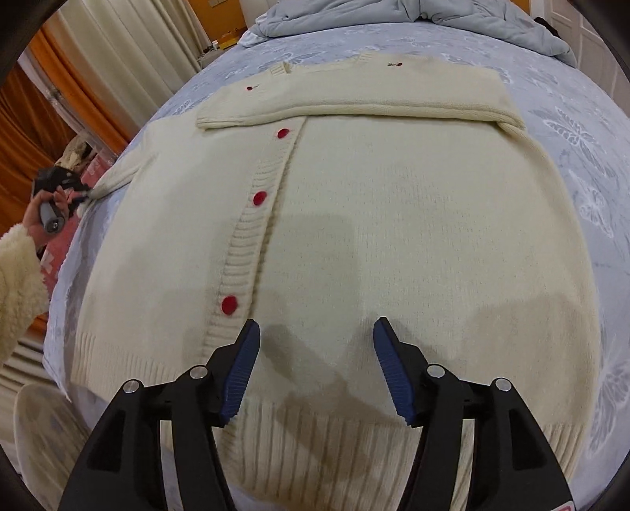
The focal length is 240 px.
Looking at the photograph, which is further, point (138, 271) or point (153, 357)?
point (138, 271)

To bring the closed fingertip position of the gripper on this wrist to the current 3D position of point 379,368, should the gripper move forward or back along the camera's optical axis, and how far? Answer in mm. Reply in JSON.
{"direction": "back", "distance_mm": 21}

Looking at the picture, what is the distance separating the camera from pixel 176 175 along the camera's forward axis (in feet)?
0.80

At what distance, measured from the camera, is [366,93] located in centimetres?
21.1

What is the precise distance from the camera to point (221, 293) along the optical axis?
147 millimetres

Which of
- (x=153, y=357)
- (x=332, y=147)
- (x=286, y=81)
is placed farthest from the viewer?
(x=286, y=81)

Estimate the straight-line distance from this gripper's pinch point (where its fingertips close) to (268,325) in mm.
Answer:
28

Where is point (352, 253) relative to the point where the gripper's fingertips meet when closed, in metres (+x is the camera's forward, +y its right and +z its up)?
(0.009, 0.019, 0.043)

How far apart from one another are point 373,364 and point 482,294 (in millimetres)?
70

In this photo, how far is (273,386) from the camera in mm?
116

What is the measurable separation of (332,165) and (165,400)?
0.18 metres

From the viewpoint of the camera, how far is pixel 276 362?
0.12 m

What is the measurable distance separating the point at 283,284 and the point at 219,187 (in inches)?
4.75

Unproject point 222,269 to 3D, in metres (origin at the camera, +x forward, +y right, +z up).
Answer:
(0.155, -0.063, -0.003)

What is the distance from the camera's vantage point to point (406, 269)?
0.13 m

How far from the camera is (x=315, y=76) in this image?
0.28 metres

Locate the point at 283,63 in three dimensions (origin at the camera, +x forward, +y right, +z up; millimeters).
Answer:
(328, -60, 367)

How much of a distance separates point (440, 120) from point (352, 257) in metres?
0.17

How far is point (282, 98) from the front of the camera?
0.25 metres

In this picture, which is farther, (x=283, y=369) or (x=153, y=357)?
(x=153, y=357)

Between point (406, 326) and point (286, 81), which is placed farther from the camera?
point (286, 81)

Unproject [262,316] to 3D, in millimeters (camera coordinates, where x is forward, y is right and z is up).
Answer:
(134, -30, -30)

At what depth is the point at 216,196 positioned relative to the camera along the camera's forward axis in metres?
0.19

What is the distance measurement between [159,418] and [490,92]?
1.263 ft

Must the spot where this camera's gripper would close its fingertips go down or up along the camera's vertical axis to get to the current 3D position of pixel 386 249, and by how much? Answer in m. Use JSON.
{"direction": "up", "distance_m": 0.045}

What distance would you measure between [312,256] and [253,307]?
0.05 meters

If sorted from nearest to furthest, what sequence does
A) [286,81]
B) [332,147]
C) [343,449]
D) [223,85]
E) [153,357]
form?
[343,449], [153,357], [332,147], [286,81], [223,85]
